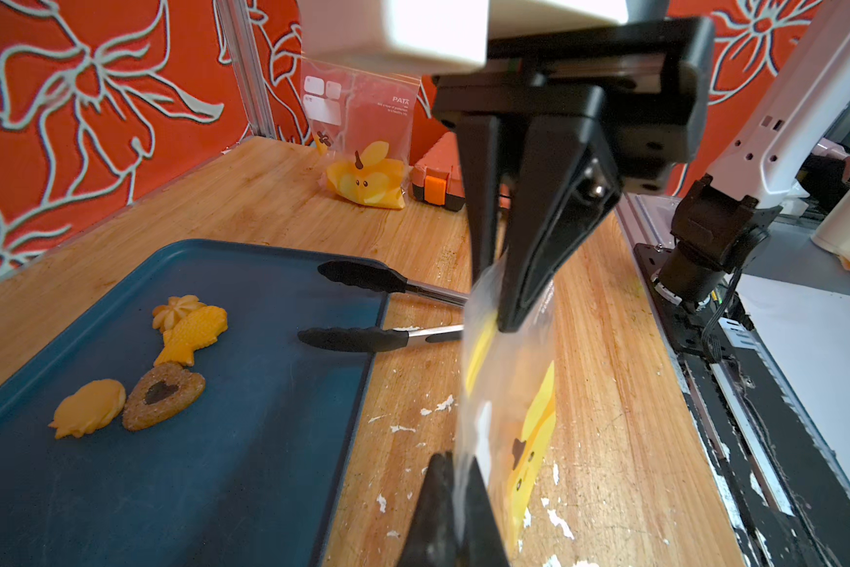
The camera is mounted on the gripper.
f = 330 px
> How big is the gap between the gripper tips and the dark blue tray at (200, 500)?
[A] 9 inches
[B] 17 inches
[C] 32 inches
A
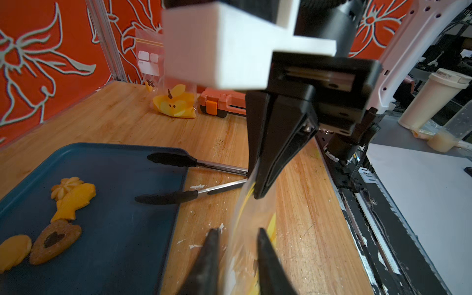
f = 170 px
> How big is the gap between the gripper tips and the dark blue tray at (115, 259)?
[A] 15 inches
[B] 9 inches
B
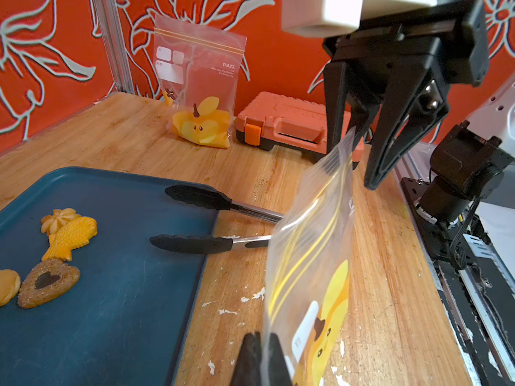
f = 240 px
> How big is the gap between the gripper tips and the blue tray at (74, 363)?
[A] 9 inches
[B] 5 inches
A
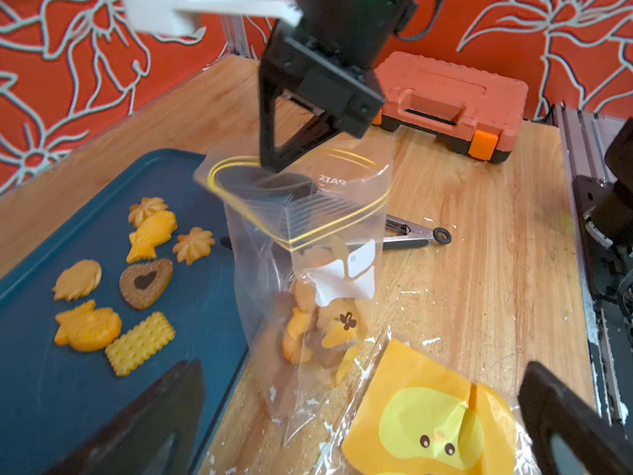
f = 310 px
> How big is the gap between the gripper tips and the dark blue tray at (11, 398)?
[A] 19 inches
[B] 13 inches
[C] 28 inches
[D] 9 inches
B
